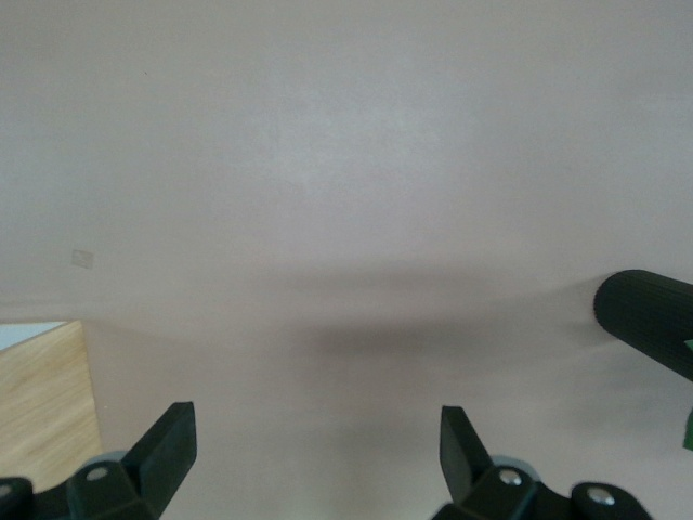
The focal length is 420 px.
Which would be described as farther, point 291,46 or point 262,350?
point 262,350

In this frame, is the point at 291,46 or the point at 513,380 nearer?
the point at 291,46

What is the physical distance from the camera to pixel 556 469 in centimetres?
60.0

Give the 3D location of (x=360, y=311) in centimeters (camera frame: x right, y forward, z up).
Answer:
(1.5, 56.9, -6.7)

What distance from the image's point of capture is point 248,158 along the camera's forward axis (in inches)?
21.27

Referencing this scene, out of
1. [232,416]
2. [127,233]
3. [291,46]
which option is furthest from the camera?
[232,416]

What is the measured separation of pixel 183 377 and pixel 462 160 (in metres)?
0.48

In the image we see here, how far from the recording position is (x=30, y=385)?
498mm

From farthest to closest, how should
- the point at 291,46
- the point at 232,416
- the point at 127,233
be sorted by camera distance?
the point at 232,416, the point at 127,233, the point at 291,46

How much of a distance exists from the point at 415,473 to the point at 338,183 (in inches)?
16.93

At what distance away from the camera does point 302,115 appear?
0.53 meters

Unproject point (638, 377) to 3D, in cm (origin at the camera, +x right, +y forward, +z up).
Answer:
(39.9, 57.3, -16.0)

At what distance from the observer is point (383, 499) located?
617mm

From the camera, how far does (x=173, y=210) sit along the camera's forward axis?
1.819ft

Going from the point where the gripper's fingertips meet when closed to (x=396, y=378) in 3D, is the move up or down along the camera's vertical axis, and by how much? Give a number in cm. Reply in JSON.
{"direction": "down", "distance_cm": 10.3}

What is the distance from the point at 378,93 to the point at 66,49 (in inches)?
15.65

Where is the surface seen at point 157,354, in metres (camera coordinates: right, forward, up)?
(-0.271, 0.589, -0.132)

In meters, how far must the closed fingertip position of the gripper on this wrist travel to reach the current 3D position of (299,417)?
0.47

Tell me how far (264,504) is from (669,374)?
60.7 centimetres

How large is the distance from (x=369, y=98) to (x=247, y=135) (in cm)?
16.3

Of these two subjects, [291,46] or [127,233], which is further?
[127,233]

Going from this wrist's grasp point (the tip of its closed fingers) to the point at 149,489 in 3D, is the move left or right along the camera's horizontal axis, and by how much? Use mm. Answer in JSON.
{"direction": "left", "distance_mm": 45}

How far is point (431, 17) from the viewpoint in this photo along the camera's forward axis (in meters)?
0.51

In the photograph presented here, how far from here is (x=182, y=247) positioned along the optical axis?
562 mm

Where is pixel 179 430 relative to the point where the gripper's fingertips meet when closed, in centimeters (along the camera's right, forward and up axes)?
(-4.5, -2.8, 0.4)

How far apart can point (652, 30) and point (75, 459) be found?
919 mm

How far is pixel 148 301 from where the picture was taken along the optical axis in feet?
1.89
